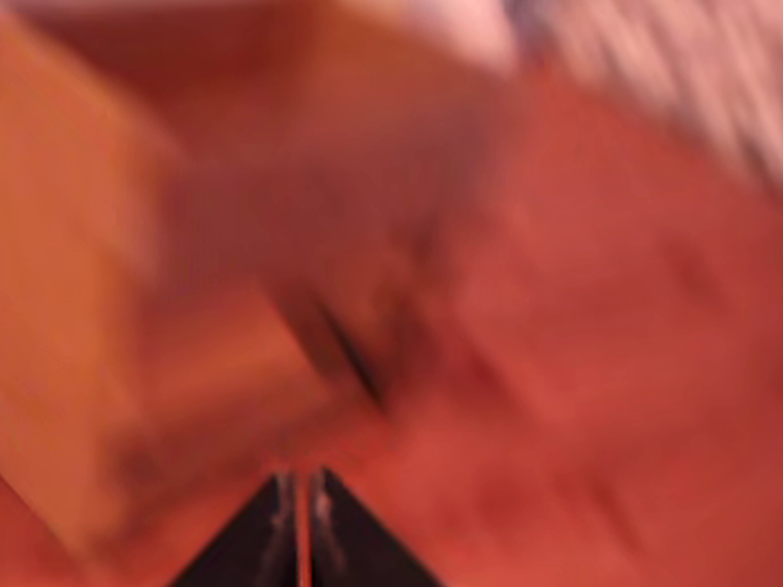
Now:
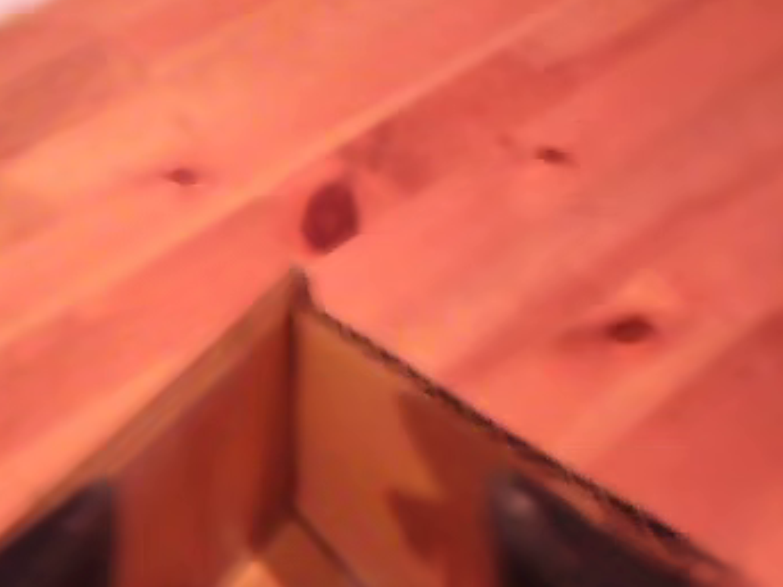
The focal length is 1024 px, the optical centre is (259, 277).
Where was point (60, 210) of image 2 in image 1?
hidden
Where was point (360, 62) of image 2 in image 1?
hidden
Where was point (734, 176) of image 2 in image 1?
[598, 182]
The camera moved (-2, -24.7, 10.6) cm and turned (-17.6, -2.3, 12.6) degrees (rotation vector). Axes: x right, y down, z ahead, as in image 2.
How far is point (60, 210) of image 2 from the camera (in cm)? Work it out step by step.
In image 1: hidden, so can't triangulate
Estimated depth ≈ 47.4 cm
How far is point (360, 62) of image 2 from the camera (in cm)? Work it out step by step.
In image 1: hidden, so can't triangulate
Estimated depth ≈ 52.8 cm
